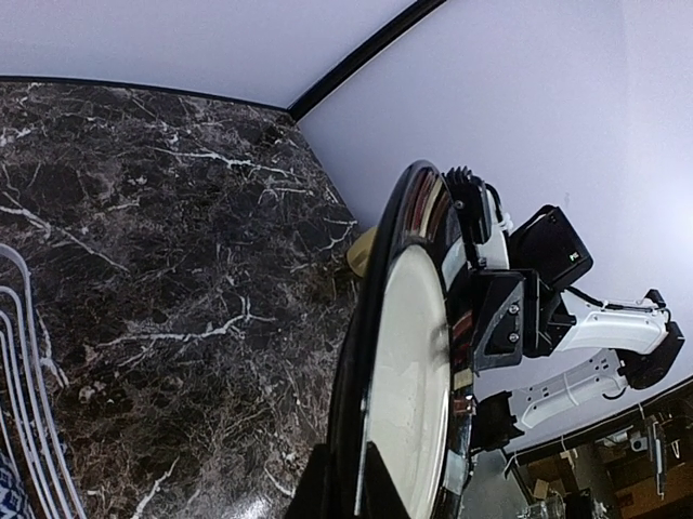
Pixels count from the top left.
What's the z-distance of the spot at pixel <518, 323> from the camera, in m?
approximately 0.238 m
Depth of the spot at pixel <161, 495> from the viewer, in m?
approximately 0.246 m
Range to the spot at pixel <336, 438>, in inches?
approximately 3.0 in
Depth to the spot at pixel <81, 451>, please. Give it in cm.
approximately 21.7 cm
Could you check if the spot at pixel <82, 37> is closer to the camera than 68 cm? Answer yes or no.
yes
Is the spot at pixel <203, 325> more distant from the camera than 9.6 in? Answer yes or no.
yes
